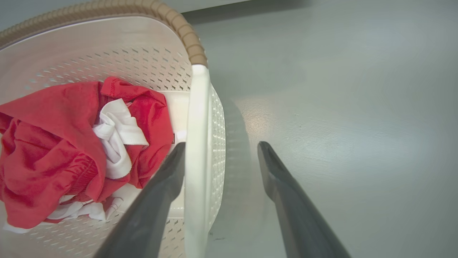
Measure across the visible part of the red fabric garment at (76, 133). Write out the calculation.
True size ≈ 14.3 cm
Opposite edges: (59, 85), (101, 200)
Apparent size = √((101 − 59)² + (200 − 85)²) = 122 px
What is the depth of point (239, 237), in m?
0.234
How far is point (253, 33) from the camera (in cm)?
24.3
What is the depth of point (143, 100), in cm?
23.5
